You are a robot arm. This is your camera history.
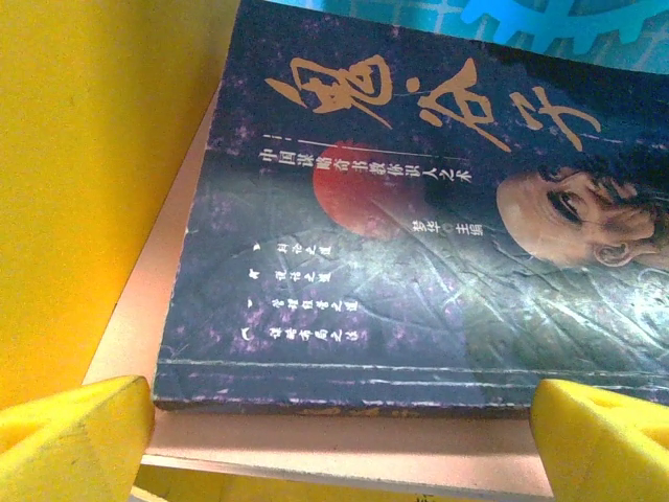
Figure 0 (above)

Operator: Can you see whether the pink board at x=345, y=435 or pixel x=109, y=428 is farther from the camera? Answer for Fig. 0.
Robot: The pink board at x=345, y=435.
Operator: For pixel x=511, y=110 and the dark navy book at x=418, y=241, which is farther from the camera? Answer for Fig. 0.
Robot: Pixel x=511, y=110.
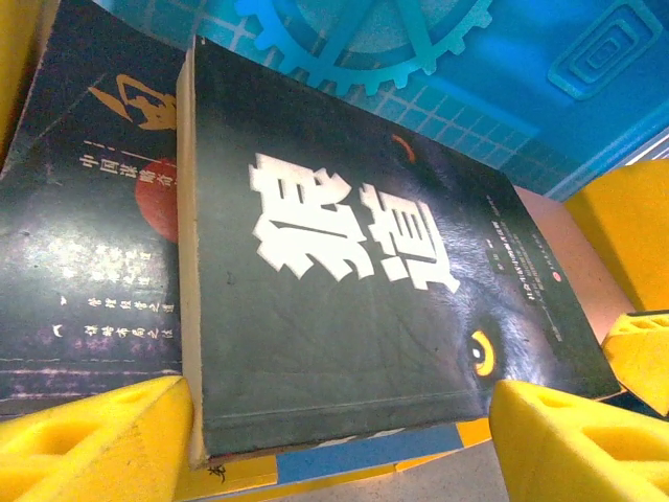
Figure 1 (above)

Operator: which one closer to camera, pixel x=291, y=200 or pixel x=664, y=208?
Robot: Pixel x=291, y=200.
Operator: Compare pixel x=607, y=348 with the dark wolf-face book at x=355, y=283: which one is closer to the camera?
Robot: The dark wolf-face book at x=355, y=283.
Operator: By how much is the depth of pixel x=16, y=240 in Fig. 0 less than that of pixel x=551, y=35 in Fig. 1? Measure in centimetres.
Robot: 39 centimeters.
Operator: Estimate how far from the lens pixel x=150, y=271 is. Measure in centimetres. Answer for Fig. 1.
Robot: Roughly 12 centimeters.
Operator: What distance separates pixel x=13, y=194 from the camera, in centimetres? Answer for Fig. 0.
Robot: Roughly 8 centimeters.
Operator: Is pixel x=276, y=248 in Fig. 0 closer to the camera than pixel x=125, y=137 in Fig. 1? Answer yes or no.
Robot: Yes.
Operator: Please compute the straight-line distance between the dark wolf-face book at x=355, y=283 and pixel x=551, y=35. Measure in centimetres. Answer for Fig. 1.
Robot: Roughly 49 centimeters.
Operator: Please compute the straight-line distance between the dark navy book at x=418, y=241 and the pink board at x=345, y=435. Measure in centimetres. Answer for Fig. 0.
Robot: Roughly 6 centimeters.
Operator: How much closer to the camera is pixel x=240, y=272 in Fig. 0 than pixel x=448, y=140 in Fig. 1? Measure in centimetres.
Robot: 47 centimeters.
